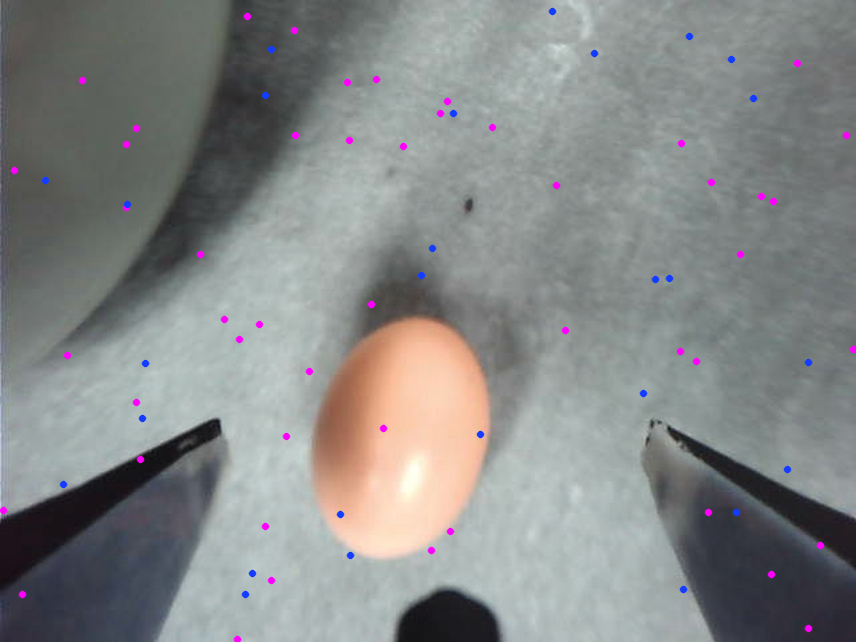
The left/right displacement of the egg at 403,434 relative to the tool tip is 0.3 inches left.
